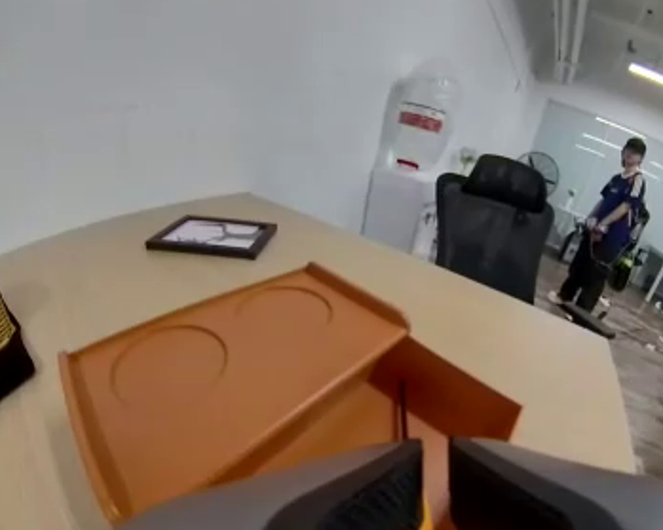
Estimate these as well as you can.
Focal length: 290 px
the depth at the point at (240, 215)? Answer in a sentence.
The z-distance from the camera to the point at (240, 215) is 68.3 centimetres.
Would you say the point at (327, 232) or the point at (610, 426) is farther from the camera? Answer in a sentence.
Comparing how far the point at (327, 232) and the point at (610, 426) are from the camera, the farther is the point at (327, 232).
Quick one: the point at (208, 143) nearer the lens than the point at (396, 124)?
yes
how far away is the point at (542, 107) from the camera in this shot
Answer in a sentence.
The estimated depth of the point at (542, 107) from the camera is 323.0 centimetres.
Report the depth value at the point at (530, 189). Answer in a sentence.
The distance from the camera to the point at (530, 189) is 89.9 centimetres.
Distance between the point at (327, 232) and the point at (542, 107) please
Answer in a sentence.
The real-world distance between the point at (327, 232) and the point at (542, 107) is approximately 455.2 centimetres.
